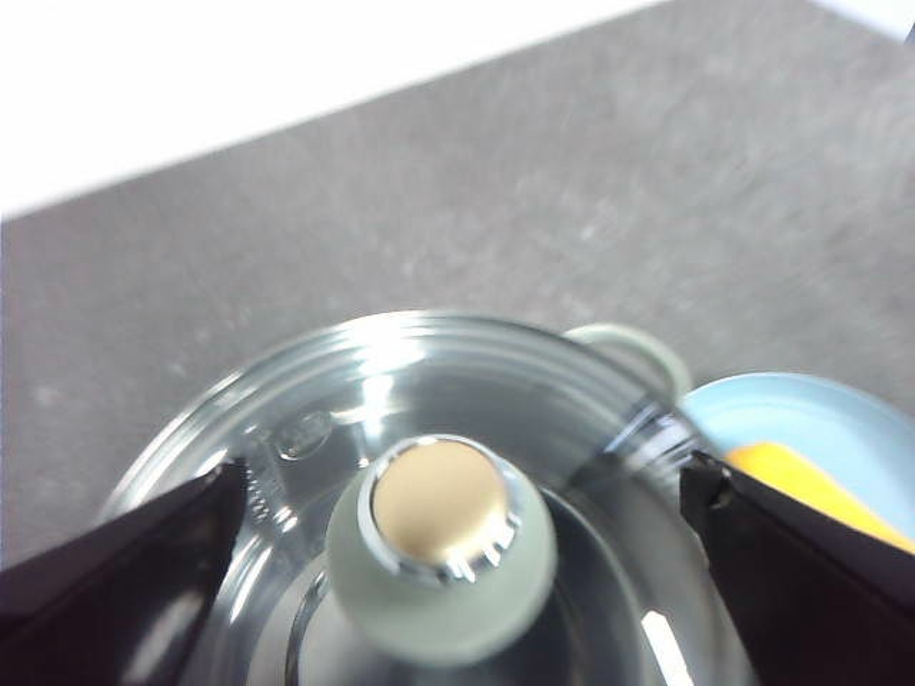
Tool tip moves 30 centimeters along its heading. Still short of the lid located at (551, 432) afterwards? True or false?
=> False
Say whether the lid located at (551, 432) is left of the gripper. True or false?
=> False
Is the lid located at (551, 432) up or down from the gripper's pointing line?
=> Down
